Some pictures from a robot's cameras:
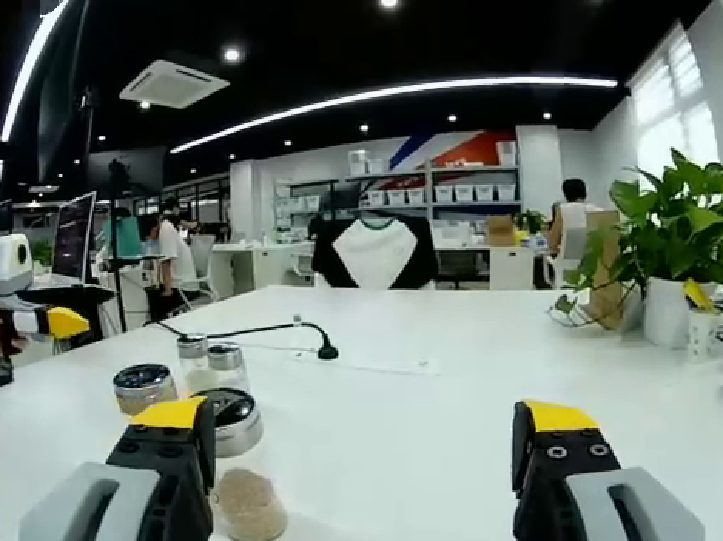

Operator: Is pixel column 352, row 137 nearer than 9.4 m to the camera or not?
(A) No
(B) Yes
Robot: B
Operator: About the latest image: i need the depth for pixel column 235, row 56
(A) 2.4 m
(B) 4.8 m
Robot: A
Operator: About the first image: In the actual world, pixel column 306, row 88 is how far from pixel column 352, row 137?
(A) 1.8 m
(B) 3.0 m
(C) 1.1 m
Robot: A
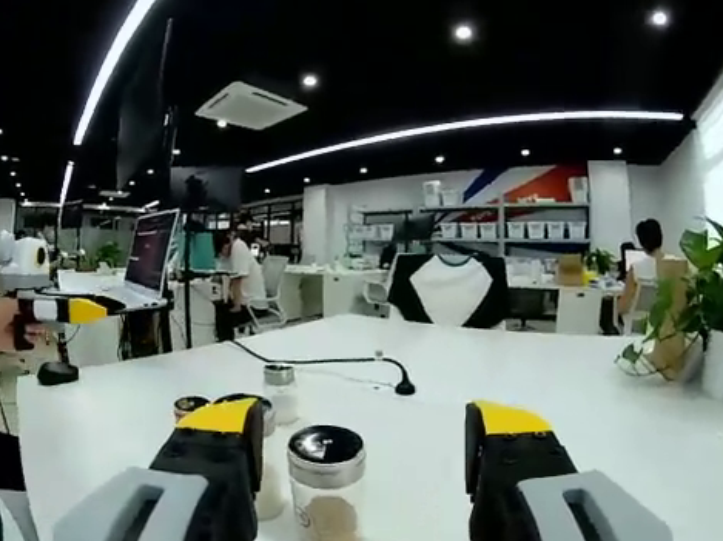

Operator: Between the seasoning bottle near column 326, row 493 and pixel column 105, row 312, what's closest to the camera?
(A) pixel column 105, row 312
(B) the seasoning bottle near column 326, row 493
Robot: B
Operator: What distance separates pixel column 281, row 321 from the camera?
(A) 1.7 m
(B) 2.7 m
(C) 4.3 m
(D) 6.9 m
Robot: B
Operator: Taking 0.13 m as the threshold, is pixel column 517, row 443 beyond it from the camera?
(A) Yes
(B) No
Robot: B
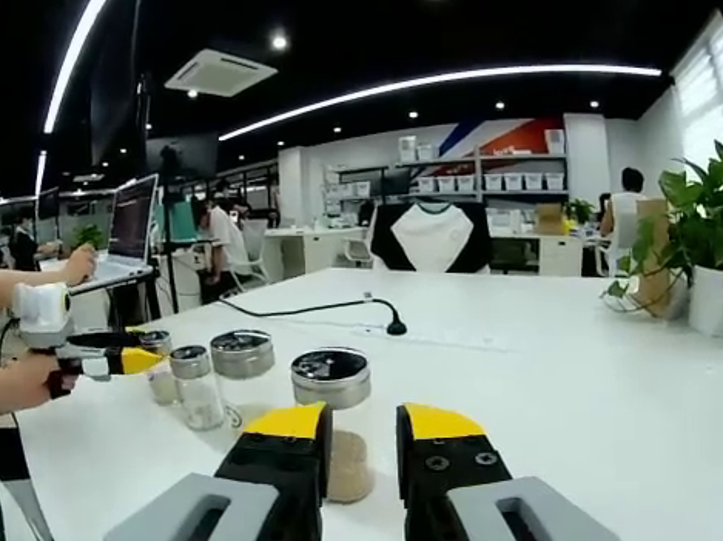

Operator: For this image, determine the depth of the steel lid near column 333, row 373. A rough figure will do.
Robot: 0.2 m.
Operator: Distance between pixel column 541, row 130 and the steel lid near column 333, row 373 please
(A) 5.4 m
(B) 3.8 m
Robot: A
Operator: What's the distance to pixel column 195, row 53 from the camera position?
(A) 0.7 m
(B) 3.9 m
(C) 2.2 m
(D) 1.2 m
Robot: C
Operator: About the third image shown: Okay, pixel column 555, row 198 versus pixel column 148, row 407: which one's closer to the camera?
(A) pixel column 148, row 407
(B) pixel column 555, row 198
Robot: A
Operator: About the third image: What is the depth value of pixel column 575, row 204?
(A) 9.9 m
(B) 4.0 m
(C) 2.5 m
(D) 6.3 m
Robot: C
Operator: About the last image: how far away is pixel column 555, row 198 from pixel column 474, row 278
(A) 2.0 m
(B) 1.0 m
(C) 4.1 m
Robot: C
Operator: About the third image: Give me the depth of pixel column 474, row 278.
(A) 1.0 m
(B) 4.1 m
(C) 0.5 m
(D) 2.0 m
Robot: A
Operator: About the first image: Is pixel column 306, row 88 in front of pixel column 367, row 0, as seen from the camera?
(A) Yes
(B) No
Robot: B
